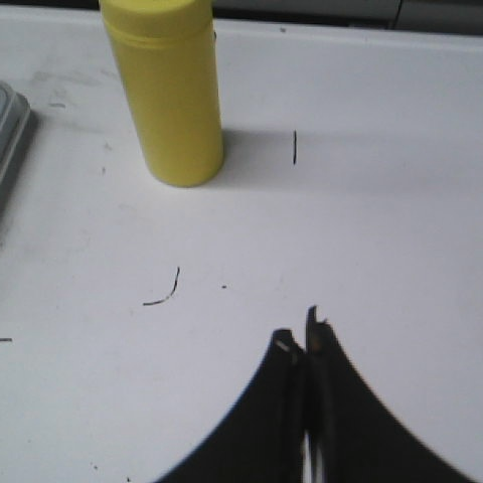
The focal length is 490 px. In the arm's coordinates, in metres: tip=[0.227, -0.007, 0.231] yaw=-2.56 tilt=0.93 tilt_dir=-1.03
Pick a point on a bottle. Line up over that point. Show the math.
Bottle: at (162, 40)
Where the gripper would land: (290, 479)
Gap right in the image ≈ -0.073 m
Gap up in the image ≈ 0.201 m
Image right, in the arm's axes = (cos(yaw), sin(yaw)) = (cos(-2.56), sin(-2.56)) = (-0.836, -0.549)
Image up, in the arm's axes = (-sin(yaw), cos(yaw)) = (0.549, -0.836)
Move = gap right · image right + gap up · image up = -0.073 · (-0.836, -0.549) + 0.201 · (0.549, -0.836) = (0.171, -0.128) m
New position = tip + move = (0.227, -0.007) + (0.171, -0.128) = (0.398, -0.135) m
Length of the move = √(0.171² + (-0.128)²) = 0.214 m
Lined up to begin with (within 0.02 m)? 0.214 ≥ 0.02, so no
